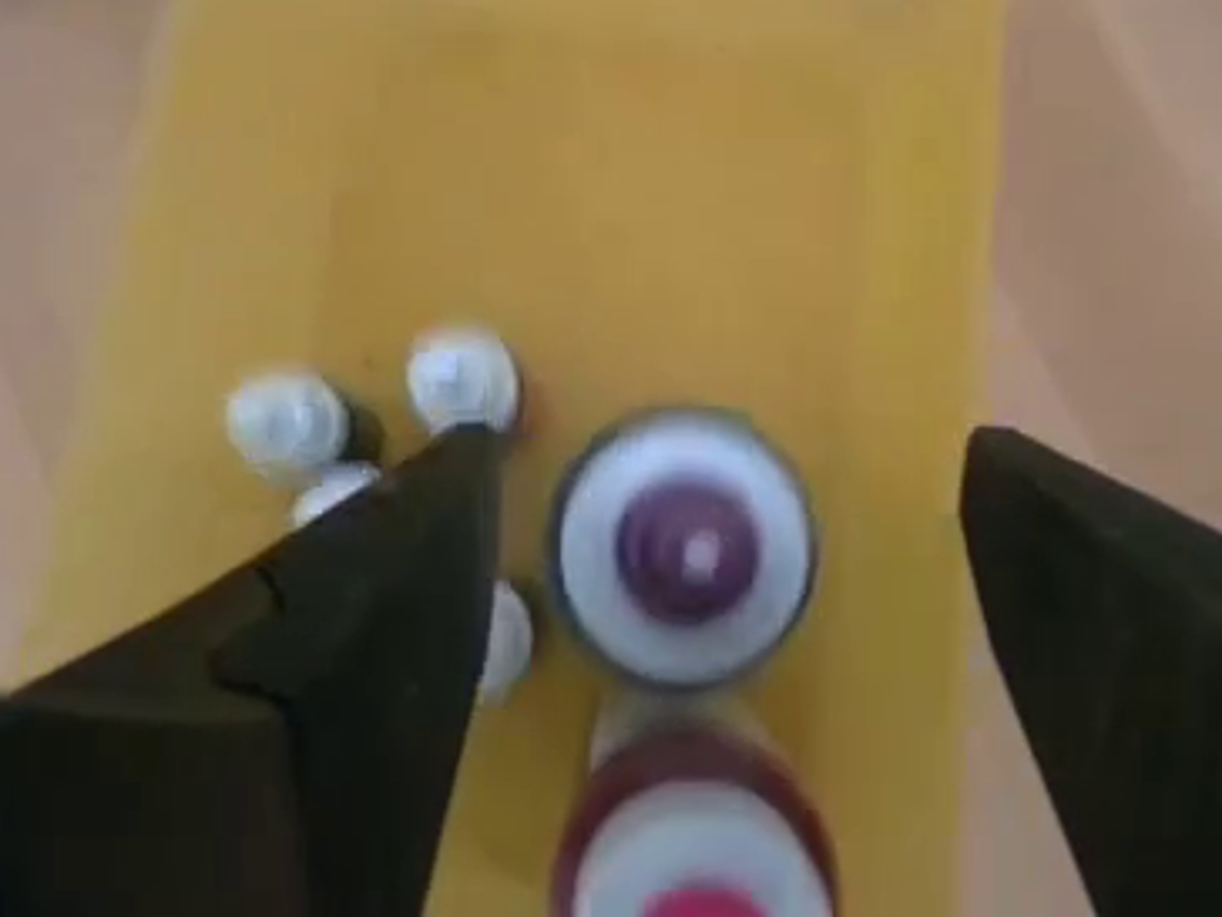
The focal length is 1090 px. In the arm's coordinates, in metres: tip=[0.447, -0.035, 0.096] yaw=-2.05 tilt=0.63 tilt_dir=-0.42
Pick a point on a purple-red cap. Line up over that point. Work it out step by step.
Purple-red cap: at (686, 545)
Spot straight below the gripper: (748, 506)
Error right in the picture ≈ -0.007 m
Error up in the picture ≈ -0.005 m
Picture right, in the arm's axes = (cos(yaw), sin(yaw)) = (cos(-2.05), sin(-2.05)) = (-0.461, -0.887)
Picture up, in the arm's axes = (-sin(yaw), cos(yaw)) = (0.887, -0.461)
Move = error right × picture right + error up × picture up = -0.007 × (-0.461, -0.887) + (-0.005) × (0.887, -0.461) = (-0.001, 0.009) m
Target = tip + move = (0.447, -0.035) + (-0.001, 0.009) = (0.446, -0.026) m
Length of the move = √((-0.001)² + 0.009²) = 0.009 m
Lined up to begin with (within 0.02 m)? 0.009 < 0.02, so yes
